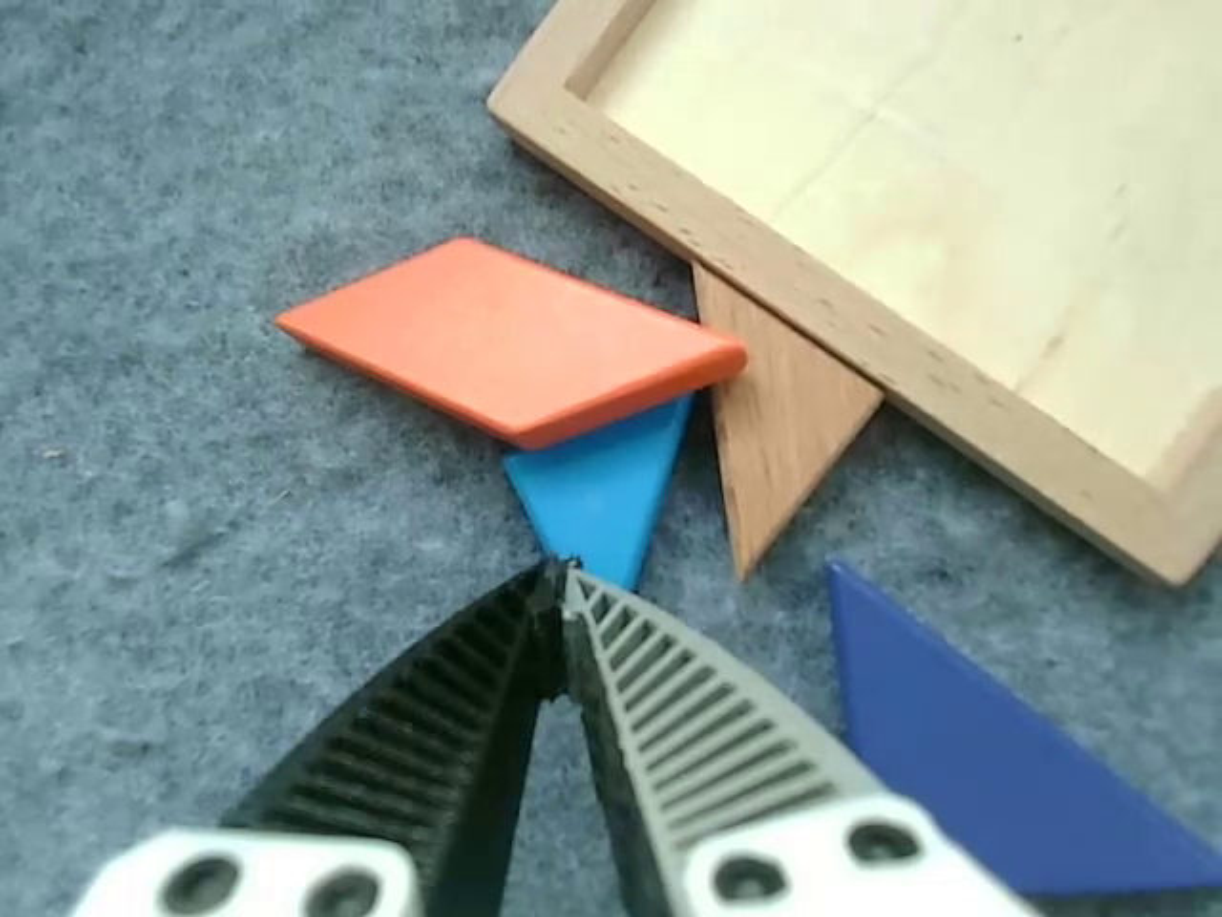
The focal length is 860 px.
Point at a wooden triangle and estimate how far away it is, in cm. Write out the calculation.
Pixel: (799, 405)
Edge pixels: (717, 422), (880, 399)
Span in the image = √((880 − 717)² + (422 − 399)²) = 165 px
True span ≈ 2.2 cm
Depth = focal length × true span / span in the image = 860 × 2.2 / 165 = 11.5 cm
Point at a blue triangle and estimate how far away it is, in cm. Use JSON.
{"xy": [1012, 788], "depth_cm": 11.2}
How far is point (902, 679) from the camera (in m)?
0.116
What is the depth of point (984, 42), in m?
0.126
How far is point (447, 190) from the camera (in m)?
0.140
